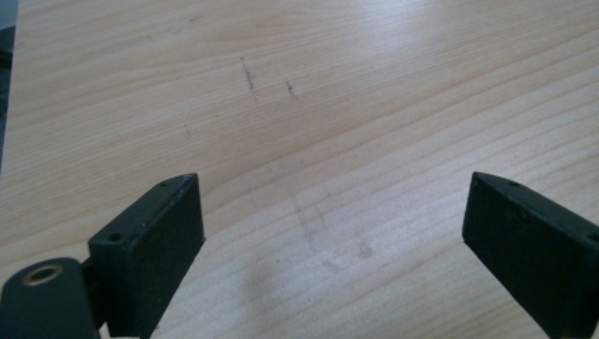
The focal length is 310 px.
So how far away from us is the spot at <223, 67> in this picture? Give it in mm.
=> Maybe 194 millimeters.
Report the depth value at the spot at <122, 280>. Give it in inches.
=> 2.4 inches or so.
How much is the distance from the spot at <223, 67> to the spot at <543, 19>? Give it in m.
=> Somewhere around 0.200 meters.
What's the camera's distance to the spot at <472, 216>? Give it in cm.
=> About 9.2 centimeters from the camera.
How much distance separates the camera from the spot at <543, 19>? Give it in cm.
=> It's 18.8 centimeters away.
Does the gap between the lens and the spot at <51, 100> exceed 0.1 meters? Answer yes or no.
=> yes
